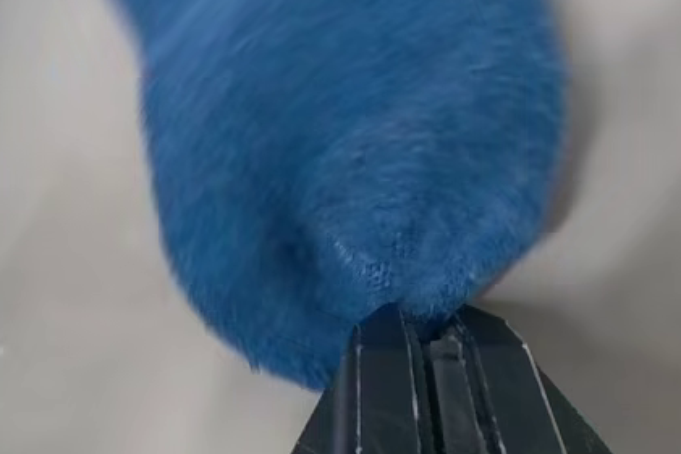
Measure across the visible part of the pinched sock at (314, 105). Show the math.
True size ≈ 7.1 cm
Opposite edges: (148, 143), (558, 50)
Size in pixels = √((558 − 148)² + (143 − 50)²) = 420 px
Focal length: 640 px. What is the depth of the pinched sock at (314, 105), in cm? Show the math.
Depth = focal length × true size ÷ size in pixels = 640 × 7.1 ÷ 420 = 10.8 cm
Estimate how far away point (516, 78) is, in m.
0.090
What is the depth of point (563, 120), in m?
0.089
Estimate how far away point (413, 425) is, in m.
0.065
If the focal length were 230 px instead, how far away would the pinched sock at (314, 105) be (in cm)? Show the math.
Depth = focal length × true size ÷ size in pixels = 230 × 7.1 ÷ 420 = 3.9 cm
